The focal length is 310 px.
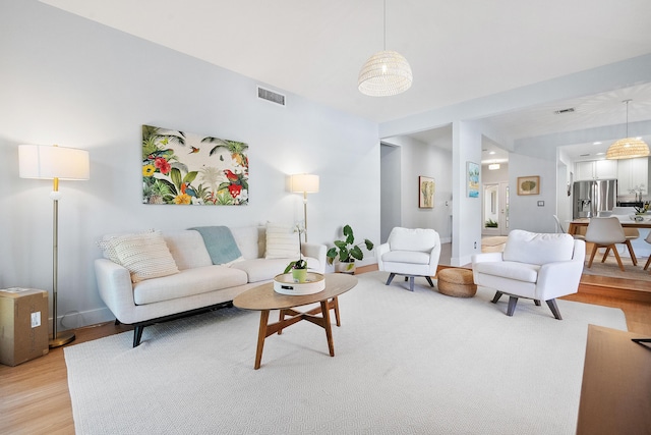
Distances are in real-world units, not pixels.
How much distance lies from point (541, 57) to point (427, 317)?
10.5 ft

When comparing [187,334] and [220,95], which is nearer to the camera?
[187,334]

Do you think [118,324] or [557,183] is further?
[557,183]

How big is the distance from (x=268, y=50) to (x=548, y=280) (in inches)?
144

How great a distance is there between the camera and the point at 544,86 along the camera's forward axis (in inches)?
163

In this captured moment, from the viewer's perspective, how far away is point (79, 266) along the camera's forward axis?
2.88 metres

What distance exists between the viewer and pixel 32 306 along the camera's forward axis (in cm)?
224

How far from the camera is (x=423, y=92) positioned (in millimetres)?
4539

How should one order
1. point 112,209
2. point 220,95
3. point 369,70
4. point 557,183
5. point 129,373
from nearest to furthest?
point 129,373 < point 369,70 < point 112,209 < point 220,95 < point 557,183

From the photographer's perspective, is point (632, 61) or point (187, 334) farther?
point (632, 61)

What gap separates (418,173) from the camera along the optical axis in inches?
307

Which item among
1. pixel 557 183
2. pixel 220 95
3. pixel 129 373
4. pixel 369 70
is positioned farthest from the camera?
pixel 557 183

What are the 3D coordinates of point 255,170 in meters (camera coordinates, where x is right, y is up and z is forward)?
(-0.95, 0.64, 4.21)

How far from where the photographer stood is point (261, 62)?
368 centimetres

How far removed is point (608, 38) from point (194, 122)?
14.7ft

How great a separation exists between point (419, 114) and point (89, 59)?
184 inches

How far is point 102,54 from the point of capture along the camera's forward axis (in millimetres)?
2963

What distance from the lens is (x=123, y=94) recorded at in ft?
10.1

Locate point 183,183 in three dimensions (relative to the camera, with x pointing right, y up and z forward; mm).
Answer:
(-1600, 378, 3494)

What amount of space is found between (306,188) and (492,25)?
272cm

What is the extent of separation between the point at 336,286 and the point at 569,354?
5.79ft

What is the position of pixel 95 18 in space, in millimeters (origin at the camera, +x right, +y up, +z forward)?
(-2130, 1834, 2865)

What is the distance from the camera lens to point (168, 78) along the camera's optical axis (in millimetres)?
3391
